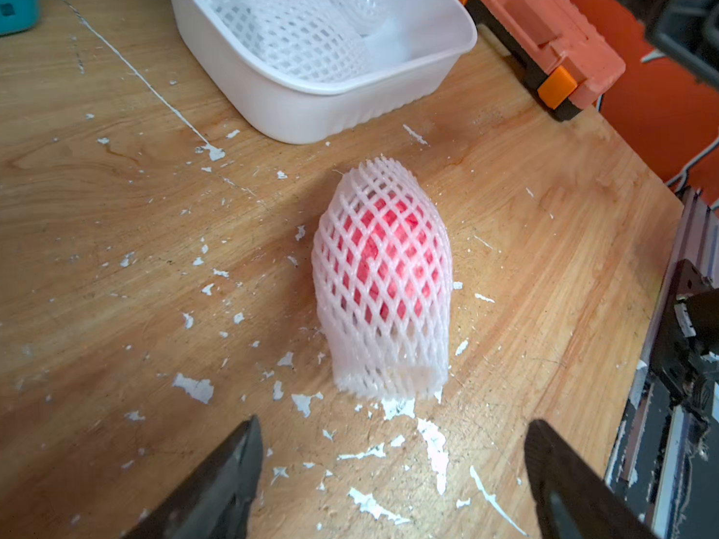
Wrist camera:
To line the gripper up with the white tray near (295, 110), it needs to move 6 cm left.
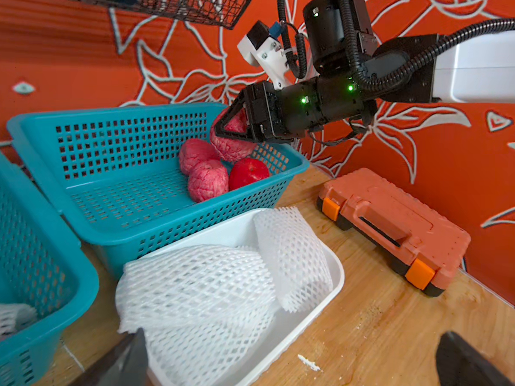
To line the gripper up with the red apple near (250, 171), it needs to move 8 cm left.
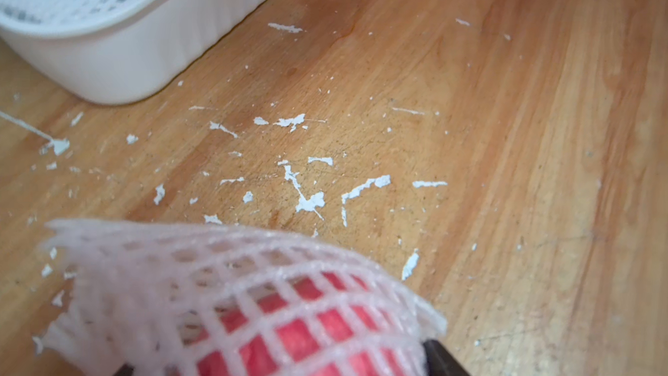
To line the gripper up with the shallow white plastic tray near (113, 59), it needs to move 10 cm left.
